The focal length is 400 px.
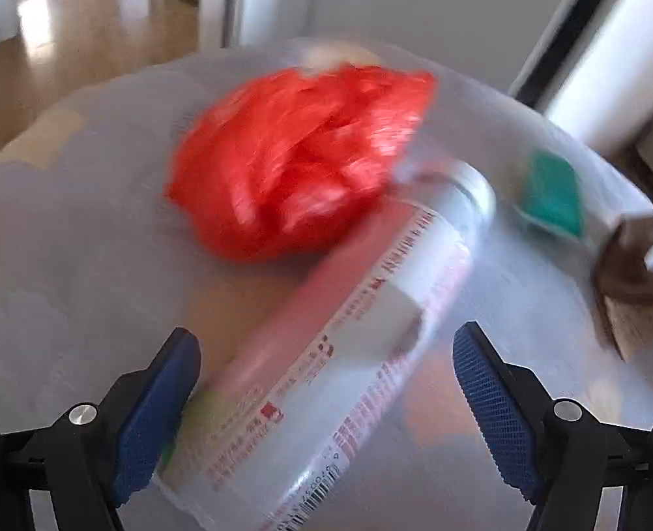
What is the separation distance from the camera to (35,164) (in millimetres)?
171

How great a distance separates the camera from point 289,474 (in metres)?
0.09

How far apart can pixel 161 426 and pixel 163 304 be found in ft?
0.27

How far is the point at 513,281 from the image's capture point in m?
0.21

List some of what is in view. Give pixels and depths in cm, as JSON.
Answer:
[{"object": "pale patterned cloth", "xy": [36, 253], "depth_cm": 15.1}, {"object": "plastic bottle", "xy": [329, 351], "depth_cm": 11.3}, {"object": "crumpled red plastic bag", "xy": [297, 161], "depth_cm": 14.5}]

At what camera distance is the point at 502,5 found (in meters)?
0.44

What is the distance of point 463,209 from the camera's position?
0.16m

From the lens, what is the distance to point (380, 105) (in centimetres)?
16.3

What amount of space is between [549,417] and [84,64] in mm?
1798

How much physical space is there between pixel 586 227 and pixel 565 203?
0.05 meters

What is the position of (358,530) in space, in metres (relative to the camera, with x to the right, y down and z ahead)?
(0.013, 0.107, 0.136)

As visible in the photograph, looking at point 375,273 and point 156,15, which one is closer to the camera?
point 375,273

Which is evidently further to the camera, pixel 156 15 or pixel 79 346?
pixel 156 15

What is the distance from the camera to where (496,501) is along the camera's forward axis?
149 mm

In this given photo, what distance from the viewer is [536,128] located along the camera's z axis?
280 mm

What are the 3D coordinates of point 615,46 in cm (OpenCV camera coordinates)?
(41.1, -29.6, 39.2)

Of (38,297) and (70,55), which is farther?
(70,55)

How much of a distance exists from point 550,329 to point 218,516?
0.19 meters
